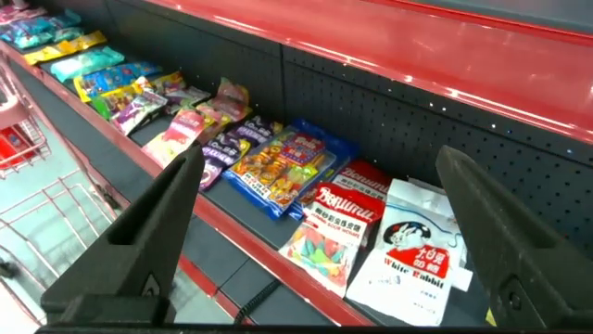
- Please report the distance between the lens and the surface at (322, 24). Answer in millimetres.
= 197
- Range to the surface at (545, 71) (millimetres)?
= 138
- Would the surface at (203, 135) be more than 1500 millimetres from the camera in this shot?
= no
